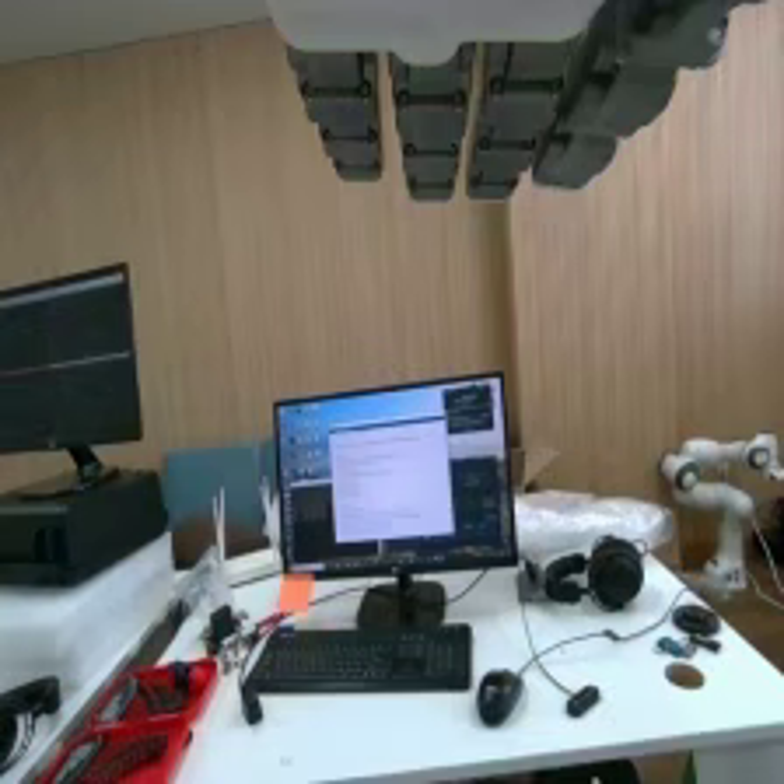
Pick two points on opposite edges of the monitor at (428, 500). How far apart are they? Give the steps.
Physical size ≈ 52.2 cm
Edge pixels: (282, 514), (509, 493)
Apparent size = √((509 − 282)² + (514 − 493)²) = 228 px
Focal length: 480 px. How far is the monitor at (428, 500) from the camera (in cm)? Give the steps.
Depth = focal length × physical size ÷ apparent size = 480 × 52.2 ÷ 228 = 109.9 cm
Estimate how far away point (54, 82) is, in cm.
274.1
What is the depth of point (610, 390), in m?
2.597
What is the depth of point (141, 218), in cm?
282.0
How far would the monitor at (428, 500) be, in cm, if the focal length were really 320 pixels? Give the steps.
Depth = focal length × physical size ÷ apparent size = 320 × 52.2 ÷ 228 = 73.3 cm
